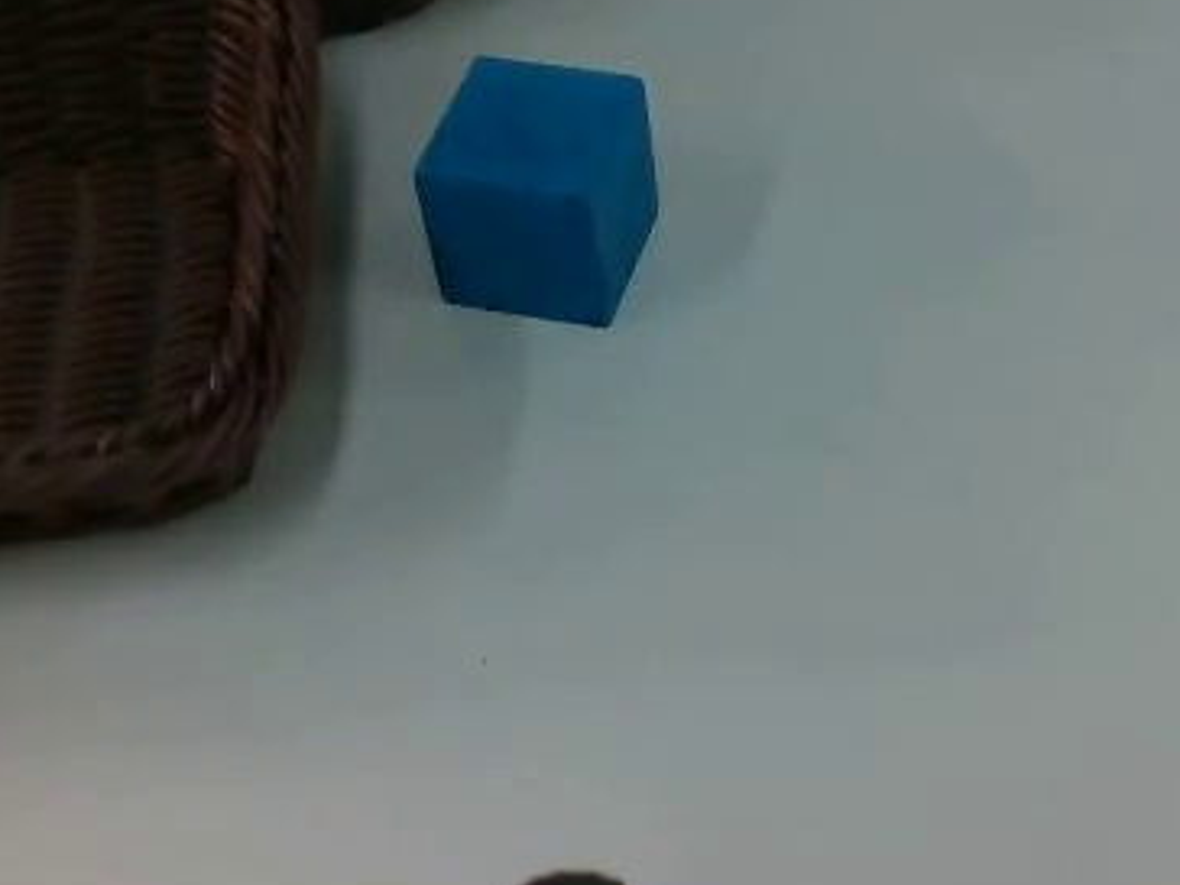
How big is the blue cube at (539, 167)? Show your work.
Real size ≈ 6.5 cm
Opposite edges: (519, 311), (553, 71)
Apparent size = sqrt((553 - 519)^2 + (311 - 71)^2) = 242 px
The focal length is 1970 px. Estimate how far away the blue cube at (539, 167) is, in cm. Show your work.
Depth = focal length * real size / apparent size = 1970 * 6.5 / 242 = 52.9 cm
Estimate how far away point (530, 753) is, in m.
0.453
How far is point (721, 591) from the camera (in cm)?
47.9
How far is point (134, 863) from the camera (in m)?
0.442
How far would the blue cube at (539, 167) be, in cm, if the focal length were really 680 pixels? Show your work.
Depth = focal length * real size / apparent size = 680 * 6.5 / 242 = 18.3 cm
